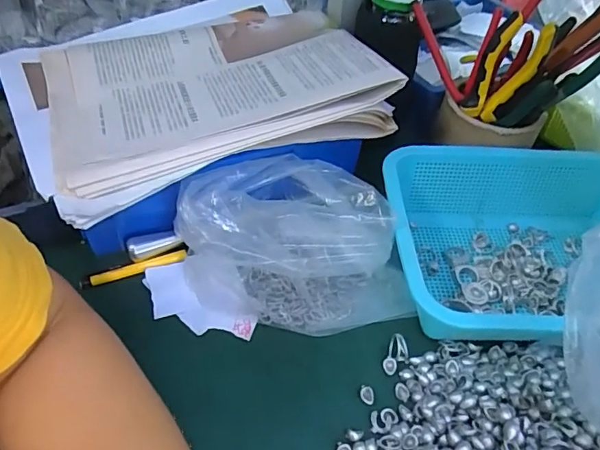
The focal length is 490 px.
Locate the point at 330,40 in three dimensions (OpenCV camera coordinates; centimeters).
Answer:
(2.9, -17.6, 46.2)

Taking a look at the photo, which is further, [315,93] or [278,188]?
[278,188]

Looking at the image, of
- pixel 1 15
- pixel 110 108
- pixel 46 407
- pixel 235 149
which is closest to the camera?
pixel 46 407

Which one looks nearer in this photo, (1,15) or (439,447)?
(439,447)

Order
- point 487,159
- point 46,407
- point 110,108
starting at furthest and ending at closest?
1. point 487,159
2. point 110,108
3. point 46,407

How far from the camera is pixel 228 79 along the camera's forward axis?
1.467 ft

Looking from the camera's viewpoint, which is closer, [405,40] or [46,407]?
[46,407]

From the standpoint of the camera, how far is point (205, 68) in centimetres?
45.4

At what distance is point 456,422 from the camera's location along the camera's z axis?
1.111 feet

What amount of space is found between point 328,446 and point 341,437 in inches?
0.44

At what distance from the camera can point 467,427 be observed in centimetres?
33.5

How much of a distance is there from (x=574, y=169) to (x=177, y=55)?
0.40 metres

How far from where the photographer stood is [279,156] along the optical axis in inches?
16.94

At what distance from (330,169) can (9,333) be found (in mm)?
275

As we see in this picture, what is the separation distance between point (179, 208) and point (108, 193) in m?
0.05

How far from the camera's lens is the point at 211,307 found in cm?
40.5

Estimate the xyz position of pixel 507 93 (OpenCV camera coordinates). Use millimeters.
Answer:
(188, -119, 441)

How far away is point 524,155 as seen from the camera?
463 mm

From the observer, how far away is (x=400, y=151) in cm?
44.4

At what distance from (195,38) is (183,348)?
303 mm

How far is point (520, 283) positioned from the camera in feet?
1.43

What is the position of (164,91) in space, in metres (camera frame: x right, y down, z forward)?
(-0.123, -0.121, 0.439)

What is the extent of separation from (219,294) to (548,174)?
33.2 cm
